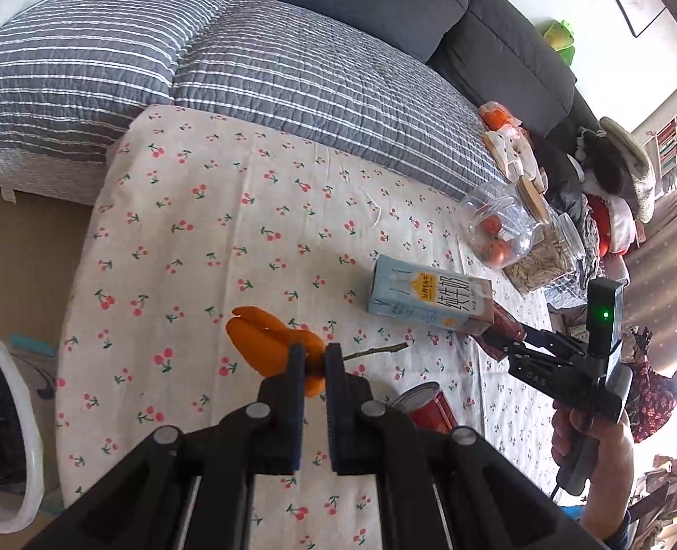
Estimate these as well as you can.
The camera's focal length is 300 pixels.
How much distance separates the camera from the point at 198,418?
16.5cm.
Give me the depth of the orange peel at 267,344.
12.1cm.
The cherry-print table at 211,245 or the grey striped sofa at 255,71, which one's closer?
The cherry-print table.
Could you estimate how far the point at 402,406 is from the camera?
22.7cm.
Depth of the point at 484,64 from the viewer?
65.8cm.
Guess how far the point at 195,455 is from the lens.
5.8cm.
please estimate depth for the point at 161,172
22.4cm.
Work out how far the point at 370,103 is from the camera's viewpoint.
36.4cm.
